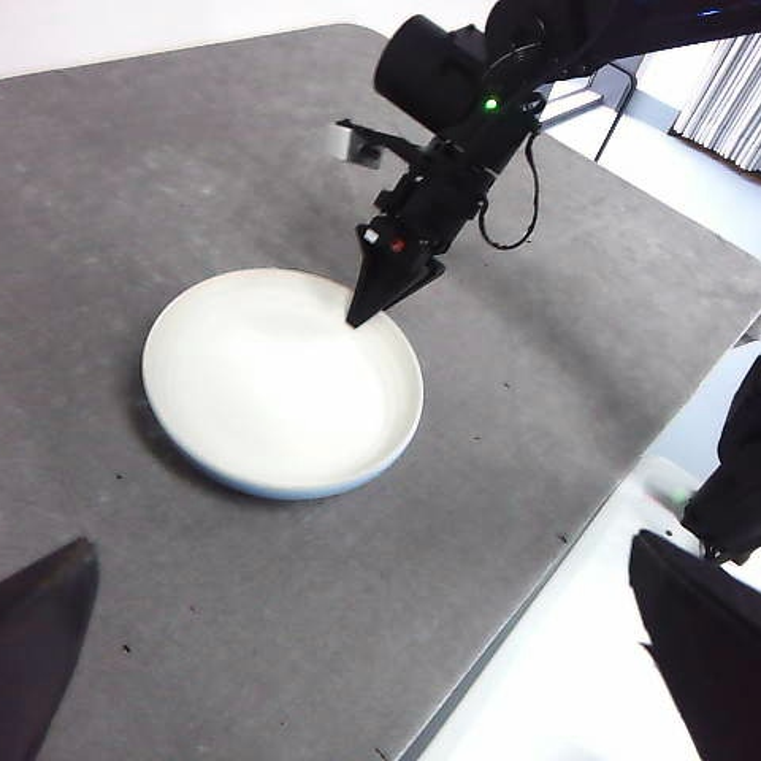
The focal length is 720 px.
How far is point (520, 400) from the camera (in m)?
0.654
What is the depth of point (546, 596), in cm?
51.5
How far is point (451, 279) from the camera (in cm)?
76.0
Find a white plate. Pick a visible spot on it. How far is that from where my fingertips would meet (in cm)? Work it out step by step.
Where the fingertips would meet: at (372, 554), depth ~ 12.3 cm
White plate: at (289, 403), depth ~ 56.2 cm
Forward = object depth - fingertip depth = 56.2 - 12.3 = 43.9 cm
Right of the fingertips ~ -6.2 cm
Down from the fingertips ~ -1.2 cm
Straight-line distance = sqrt(forward**2 + right**2 + down**2) = sqrt(43.9**2 + (-6.2)**2 + (-1.2)**2) = 44.4 cm
